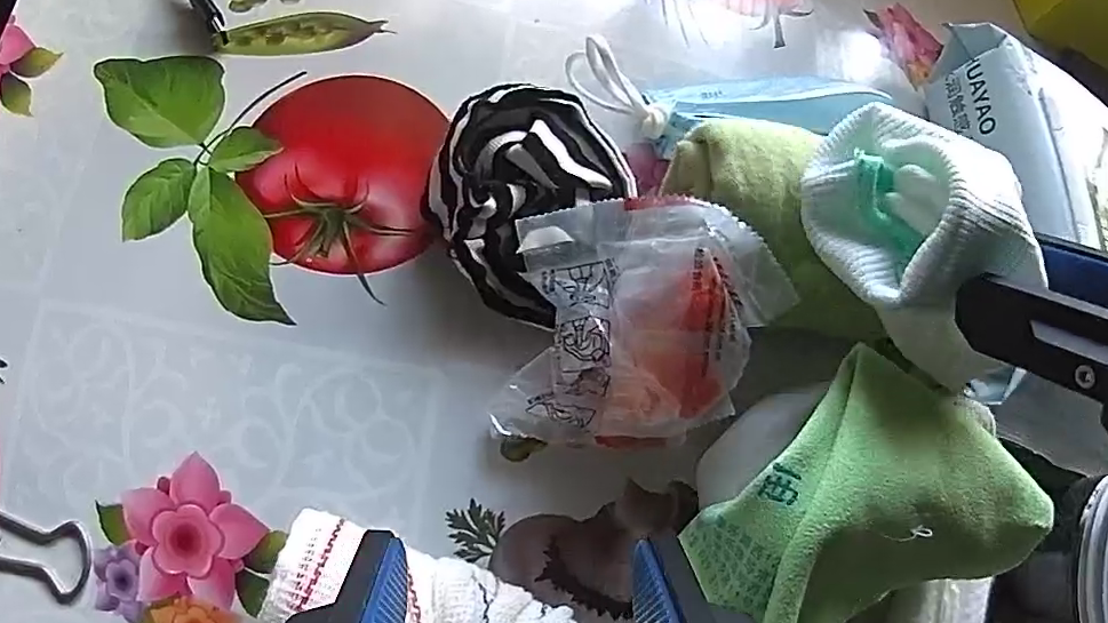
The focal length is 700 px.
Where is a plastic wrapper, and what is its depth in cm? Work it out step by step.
Location: (661, 294)
Opposite edges: (630, 444), (665, 197)
Apparent size = sqrt((665 - 630)**2 + (444 - 197)**2) = 249 px
Physical size ~ 6.3 cm
Depth = focal length * physical size / apparent size = 700 * 6.3 / 249 = 17.7 cm
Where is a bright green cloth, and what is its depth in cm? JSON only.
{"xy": [895, 485], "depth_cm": 14.0}
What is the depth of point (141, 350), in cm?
17.6
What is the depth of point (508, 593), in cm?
15.6
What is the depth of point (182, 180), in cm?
18.8
